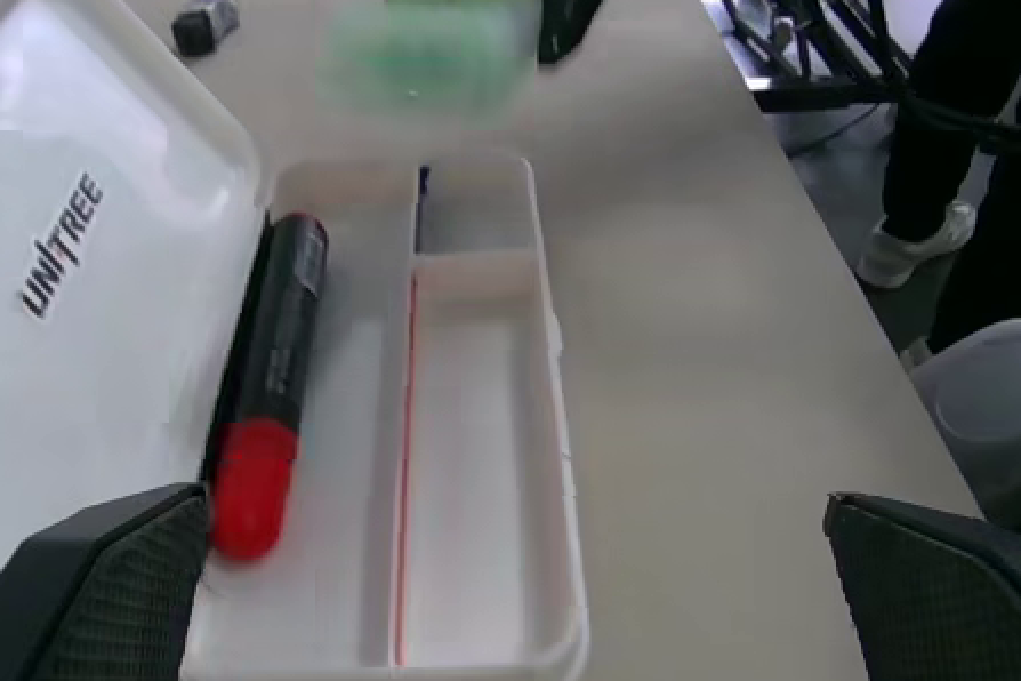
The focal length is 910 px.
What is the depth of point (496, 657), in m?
0.17
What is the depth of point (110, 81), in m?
0.23
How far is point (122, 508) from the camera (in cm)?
8.8
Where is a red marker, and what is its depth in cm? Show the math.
Location: (268, 389)
Edge pixels: (239, 382), (302, 394)
Apparent size = sqrt((302 - 239)**2 + (394 - 382)**2) = 64 px
True size ~ 1.5 cm
Depth = focal length * true size / apparent size = 910 * 1.5 / 64 = 21.3 cm
